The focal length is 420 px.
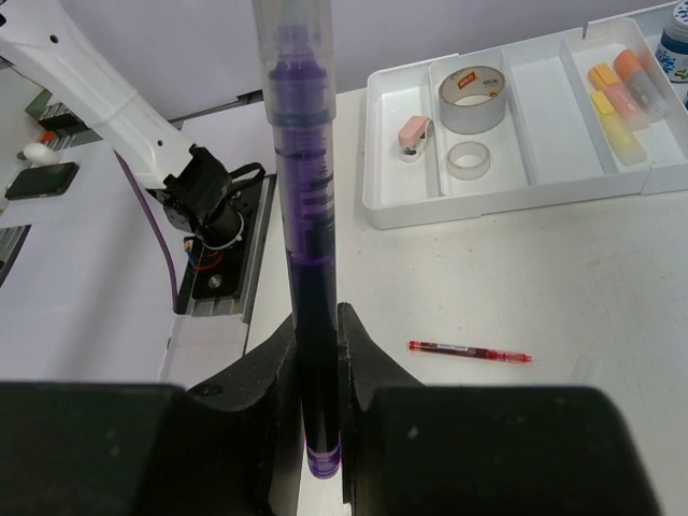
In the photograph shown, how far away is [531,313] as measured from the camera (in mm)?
420

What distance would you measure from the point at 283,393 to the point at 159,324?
0.539 meters

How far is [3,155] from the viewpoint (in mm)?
901

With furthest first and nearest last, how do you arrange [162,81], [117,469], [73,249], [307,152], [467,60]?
[162,81] > [73,249] > [467,60] > [307,152] > [117,469]

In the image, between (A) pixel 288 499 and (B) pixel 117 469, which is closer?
(B) pixel 117 469

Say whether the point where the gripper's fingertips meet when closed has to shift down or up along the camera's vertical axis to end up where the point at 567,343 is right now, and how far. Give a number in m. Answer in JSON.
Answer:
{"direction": "down", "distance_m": 0.058}

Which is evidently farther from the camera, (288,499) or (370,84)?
(370,84)

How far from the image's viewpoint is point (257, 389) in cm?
7.3

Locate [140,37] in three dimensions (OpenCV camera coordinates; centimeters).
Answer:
(-33.5, -37.4, 68.4)

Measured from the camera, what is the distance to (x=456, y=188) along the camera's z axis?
0.522 metres

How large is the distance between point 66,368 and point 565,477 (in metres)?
0.680

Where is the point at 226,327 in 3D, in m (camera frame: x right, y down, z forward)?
(-0.146, 0.078, 0.522)

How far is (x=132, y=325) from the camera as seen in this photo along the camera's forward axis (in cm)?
57.4

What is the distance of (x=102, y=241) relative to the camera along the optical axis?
69.1cm

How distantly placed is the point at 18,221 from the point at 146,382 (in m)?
0.526

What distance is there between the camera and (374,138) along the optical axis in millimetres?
609

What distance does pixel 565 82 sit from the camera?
1.844 ft

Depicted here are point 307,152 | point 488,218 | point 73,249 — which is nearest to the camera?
point 307,152

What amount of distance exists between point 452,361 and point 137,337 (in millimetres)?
410

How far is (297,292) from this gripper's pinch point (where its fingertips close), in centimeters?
6.3

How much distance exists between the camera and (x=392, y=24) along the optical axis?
641mm

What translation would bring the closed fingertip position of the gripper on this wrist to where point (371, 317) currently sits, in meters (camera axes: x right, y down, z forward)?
(0.036, 0.043, 0.321)

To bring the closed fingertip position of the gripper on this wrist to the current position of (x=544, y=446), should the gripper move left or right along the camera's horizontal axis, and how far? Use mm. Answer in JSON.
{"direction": "right", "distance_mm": 22}

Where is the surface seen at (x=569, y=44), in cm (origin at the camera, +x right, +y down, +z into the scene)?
(31.3, -30.6, 57.9)

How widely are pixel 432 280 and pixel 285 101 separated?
0.425 metres

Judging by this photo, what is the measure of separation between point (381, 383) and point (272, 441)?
0.93 inches

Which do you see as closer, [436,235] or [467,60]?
[436,235]
